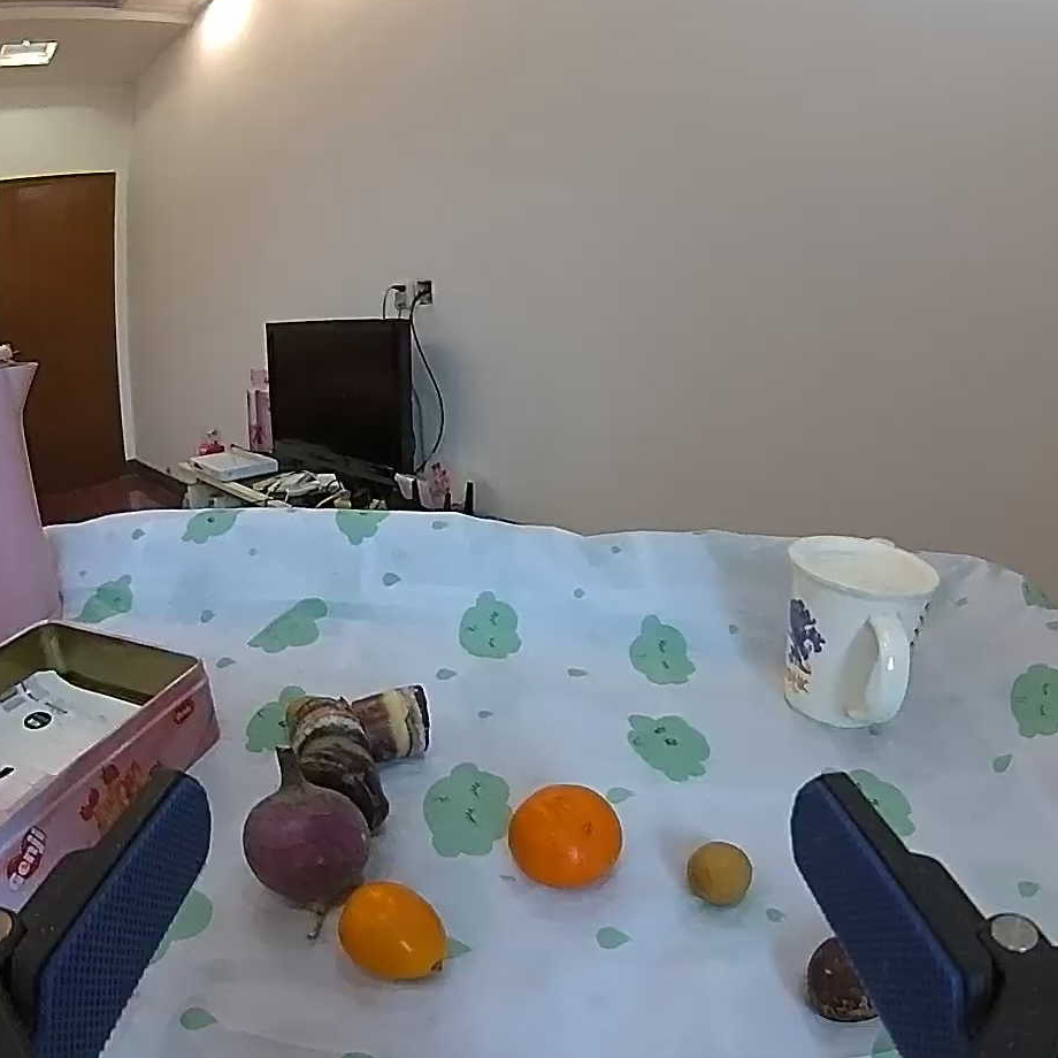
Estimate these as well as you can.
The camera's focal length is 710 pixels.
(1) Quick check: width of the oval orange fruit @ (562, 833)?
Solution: 4.7 cm
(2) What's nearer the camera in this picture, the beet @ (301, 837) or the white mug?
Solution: the beet
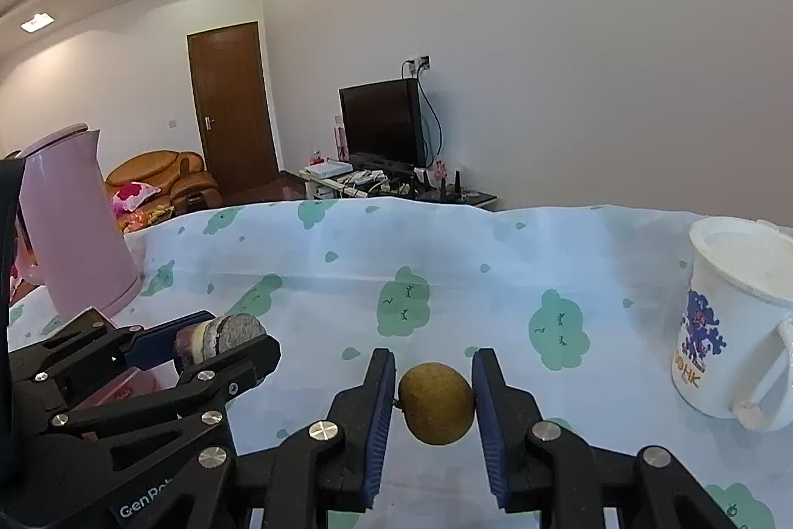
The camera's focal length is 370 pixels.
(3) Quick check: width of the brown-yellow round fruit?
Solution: 2.2 cm
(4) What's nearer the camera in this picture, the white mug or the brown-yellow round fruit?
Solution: the brown-yellow round fruit
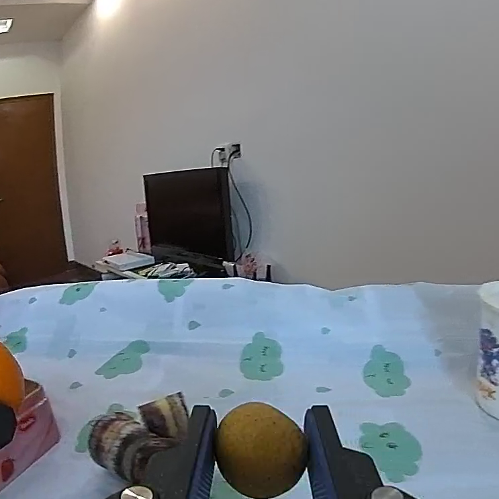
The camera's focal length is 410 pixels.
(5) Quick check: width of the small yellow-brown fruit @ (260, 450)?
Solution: 2.6 cm
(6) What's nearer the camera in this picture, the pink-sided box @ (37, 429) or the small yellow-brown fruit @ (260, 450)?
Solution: the small yellow-brown fruit
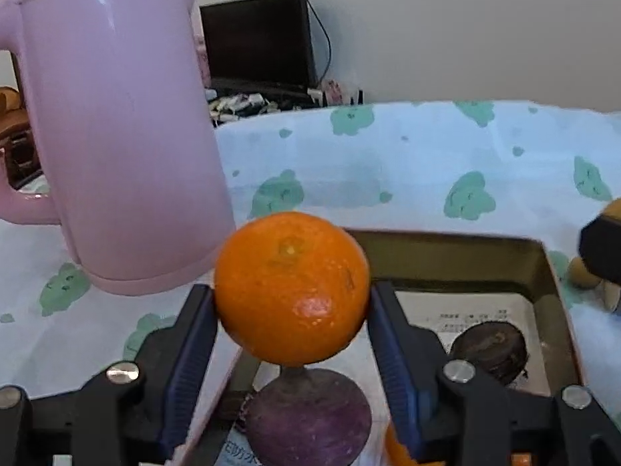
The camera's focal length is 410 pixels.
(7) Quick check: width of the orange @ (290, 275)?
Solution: 4.3 cm
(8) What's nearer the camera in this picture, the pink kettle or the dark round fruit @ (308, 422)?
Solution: the dark round fruit
